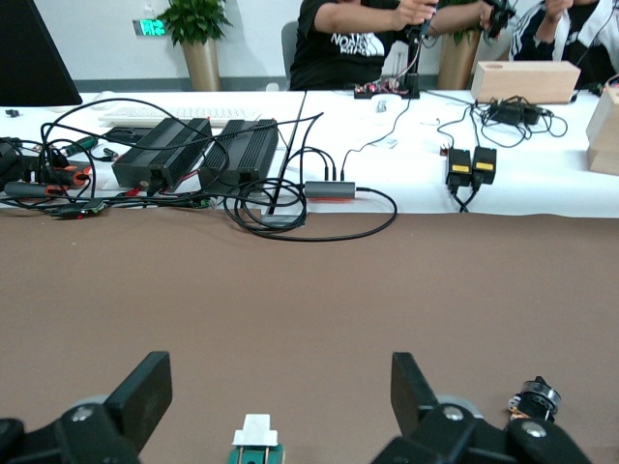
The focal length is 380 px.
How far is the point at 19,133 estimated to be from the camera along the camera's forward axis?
101.1 cm

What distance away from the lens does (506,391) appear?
0.402m

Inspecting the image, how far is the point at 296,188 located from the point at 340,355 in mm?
358

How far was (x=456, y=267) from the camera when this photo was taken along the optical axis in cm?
55.4

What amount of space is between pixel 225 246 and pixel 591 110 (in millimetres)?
1061

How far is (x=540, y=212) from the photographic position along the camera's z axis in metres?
0.671

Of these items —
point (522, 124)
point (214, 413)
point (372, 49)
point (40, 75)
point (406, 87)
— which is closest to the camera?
point (214, 413)

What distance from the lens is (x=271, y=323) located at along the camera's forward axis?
48.6 cm

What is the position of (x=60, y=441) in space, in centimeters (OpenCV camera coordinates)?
(-6.5, 5.3, 9.5)

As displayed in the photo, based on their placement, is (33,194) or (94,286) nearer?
(94,286)

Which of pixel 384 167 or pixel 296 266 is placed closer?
pixel 296 266

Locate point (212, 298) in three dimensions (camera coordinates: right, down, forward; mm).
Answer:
(-140, 87, 522)

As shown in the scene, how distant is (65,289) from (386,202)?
538 millimetres

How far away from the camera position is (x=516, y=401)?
371 millimetres

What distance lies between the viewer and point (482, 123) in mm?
982

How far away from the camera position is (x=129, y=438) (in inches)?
4.59

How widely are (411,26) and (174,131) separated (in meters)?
0.815

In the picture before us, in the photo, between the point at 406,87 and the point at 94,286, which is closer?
the point at 94,286

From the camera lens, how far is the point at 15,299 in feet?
1.749

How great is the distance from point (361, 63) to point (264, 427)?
1545 millimetres

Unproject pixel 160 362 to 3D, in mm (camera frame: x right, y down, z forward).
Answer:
(-58, 48, 141)

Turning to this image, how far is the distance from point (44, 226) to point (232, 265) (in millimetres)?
376

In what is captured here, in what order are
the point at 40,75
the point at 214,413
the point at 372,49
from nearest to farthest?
the point at 214,413, the point at 40,75, the point at 372,49
